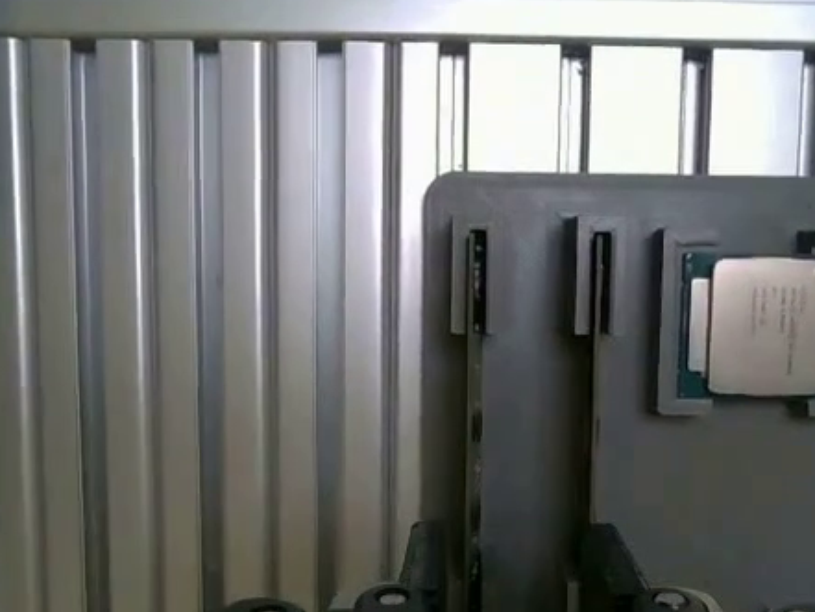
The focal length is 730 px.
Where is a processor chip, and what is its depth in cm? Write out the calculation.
Position in the image: (771, 337)
Endpoints: (775, 257), (775, 396)
Size in pixels = 396 - 257 = 139 px
Actual size ≈ 4.2 cm
Distance from the camera = focal length × actual size / size in pixels = 730 × 4.2 / 139 = 22.1 cm
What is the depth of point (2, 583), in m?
0.247
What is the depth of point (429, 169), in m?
0.237
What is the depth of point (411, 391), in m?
0.242
